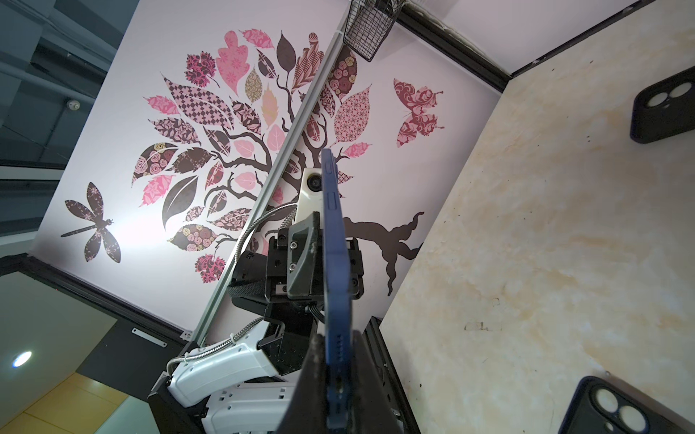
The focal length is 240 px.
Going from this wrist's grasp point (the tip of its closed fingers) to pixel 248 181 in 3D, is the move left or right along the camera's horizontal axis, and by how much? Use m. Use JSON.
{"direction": "left", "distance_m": 0.247}

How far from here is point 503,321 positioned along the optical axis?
1.109 ft

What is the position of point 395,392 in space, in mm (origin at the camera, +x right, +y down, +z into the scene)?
(110, 334, 464)

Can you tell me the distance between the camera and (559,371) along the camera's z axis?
25.7cm

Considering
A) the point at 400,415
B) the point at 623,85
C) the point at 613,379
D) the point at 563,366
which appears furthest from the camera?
the point at 400,415

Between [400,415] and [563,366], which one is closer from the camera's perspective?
[563,366]

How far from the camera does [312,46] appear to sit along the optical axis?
65.9 centimetres

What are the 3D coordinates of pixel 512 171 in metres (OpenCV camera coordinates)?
(0.332, -0.061, 0.462)

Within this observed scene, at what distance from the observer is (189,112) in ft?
2.155

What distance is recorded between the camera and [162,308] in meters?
0.696

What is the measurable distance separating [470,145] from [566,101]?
0.283 m

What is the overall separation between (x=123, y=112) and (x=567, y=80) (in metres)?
1.008

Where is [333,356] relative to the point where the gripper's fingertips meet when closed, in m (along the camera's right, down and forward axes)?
(0.000, -0.010, -0.024)

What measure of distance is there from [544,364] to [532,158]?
12.29 inches

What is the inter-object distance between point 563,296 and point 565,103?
32.4 centimetres

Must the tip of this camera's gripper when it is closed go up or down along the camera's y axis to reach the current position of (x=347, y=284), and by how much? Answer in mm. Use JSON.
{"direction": "up", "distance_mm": 30}

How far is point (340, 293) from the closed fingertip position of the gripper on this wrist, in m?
0.039

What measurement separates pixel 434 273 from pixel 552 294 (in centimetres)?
25.0

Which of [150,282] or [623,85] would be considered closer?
[623,85]

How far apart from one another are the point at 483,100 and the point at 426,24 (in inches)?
9.84

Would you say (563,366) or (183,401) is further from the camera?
(183,401)

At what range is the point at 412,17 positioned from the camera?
0.643 metres

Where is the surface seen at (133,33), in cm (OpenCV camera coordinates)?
(-53.0, -42.0, 63.0)

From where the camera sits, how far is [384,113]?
26.98 inches

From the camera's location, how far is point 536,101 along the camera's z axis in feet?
1.606

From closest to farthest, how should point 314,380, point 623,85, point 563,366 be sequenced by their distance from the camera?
point 314,380
point 563,366
point 623,85

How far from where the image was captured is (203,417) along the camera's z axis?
38.1 centimetres
